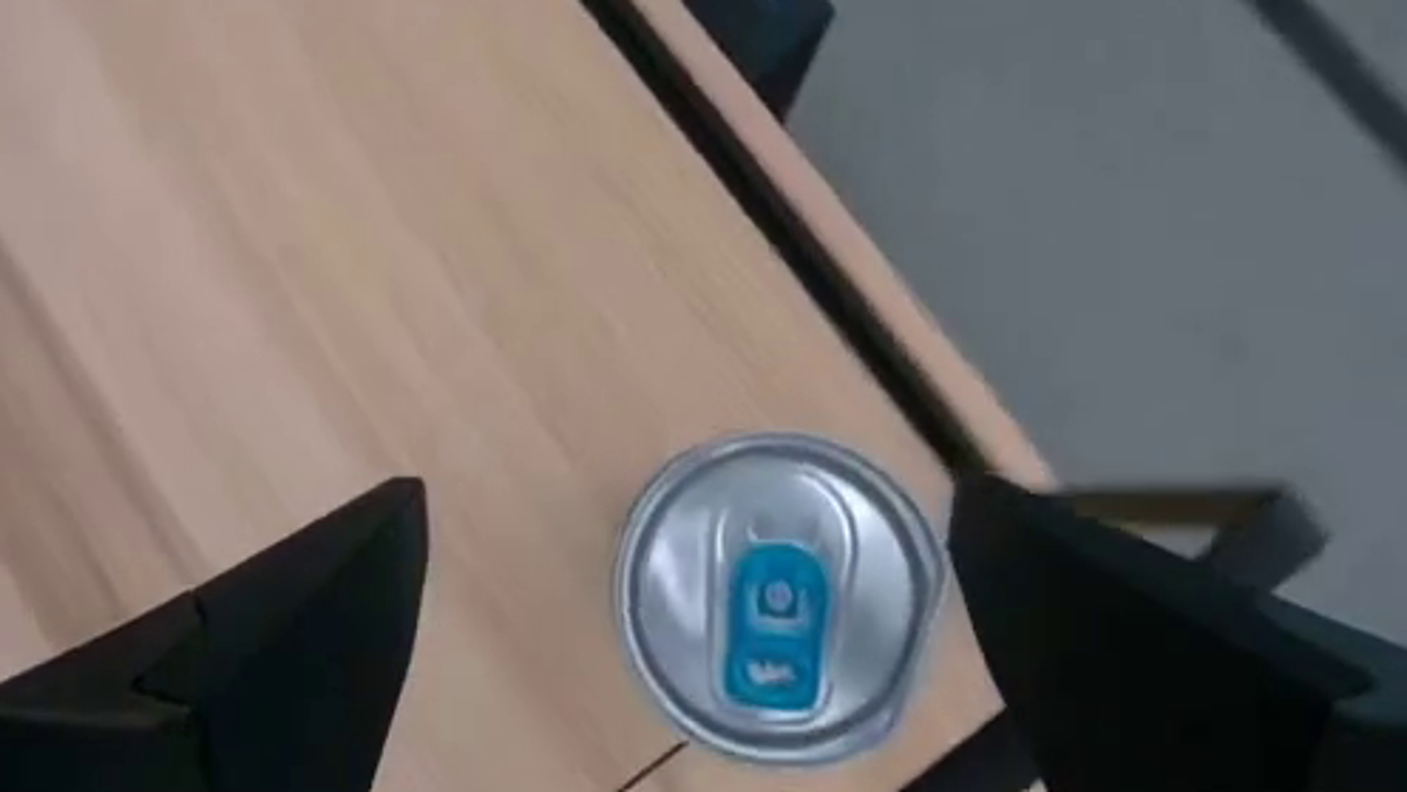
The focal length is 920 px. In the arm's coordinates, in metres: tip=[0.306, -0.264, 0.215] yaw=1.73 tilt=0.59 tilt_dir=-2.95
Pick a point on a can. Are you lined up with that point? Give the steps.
Can: at (781, 572)
Where the gripper would land: (681, 522)
Gap right in the picture ≈ 0.016 m
Gap up in the picture ≈ -0.009 m
Picture right, in the arm's axes = (cos(yaw), sin(yaw)) = (cos(1.73), sin(1.73)) = (-0.159, 0.987)
Picture up, in the arm's axes = (-sin(yaw), cos(yaw)) = (-0.987, -0.159)
Move = gap right × picture right + gap up × picture up = 0.016 × (-0.159, 0.987) + (-0.009) × (-0.987, -0.159) = (0.006, 0.017) m
Target = tip + move = (0.306, -0.264) + (0.006, 0.017) = (0.312, -0.247) m
Length of the move = √(0.006² + 0.017²) = 0.018 m
Lined up (within 0.02 m)? 0.018 < 0.02, so yes
